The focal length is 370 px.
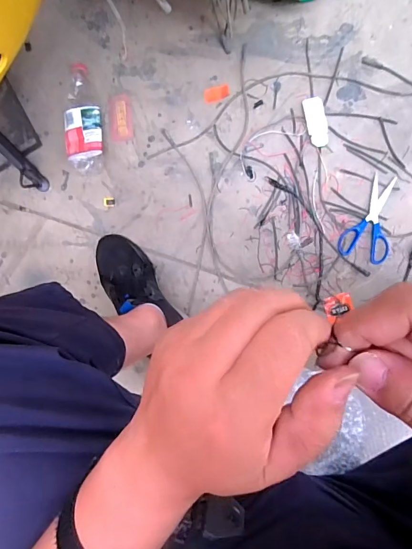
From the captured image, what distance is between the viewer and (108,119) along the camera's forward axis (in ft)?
2.445

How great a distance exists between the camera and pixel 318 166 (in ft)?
2.283

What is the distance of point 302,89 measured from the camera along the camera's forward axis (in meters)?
0.695

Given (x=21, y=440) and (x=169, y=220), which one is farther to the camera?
(x=169, y=220)

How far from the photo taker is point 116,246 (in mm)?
702

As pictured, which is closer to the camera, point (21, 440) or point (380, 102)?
point (21, 440)

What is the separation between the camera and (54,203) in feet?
2.506

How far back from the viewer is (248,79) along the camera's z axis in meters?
0.712

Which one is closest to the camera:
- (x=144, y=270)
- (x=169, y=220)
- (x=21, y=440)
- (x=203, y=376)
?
(x=203, y=376)

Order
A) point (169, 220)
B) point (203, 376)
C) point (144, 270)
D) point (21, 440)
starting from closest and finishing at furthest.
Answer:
point (203, 376) → point (21, 440) → point (144, 270) → point (169, 220)

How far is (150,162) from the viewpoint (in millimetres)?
738

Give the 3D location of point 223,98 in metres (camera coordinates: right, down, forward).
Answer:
(0.035, -0.344, 0.718)

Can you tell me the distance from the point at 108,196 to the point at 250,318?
26.09 inches

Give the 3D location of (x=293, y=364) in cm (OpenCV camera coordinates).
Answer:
(3.3, 3.4, 13.6)

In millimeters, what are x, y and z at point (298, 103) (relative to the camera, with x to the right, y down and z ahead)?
(175, -325, 696)

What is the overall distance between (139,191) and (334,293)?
43.4 cm

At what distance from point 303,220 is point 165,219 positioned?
27.0 cm

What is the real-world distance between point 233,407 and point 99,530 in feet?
0.424

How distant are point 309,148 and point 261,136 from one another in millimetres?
94

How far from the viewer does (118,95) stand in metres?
0.740

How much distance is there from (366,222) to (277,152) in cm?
21.4

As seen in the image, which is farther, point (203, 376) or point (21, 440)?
point (21, 440)

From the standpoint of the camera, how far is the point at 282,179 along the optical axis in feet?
2.314
